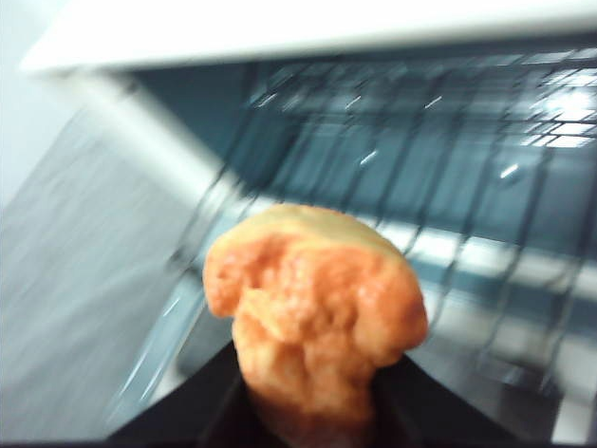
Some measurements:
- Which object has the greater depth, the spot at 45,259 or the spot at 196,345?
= spot at 45,259
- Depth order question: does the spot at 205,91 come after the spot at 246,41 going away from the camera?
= Yes
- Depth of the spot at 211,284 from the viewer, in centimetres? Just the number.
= 8.8
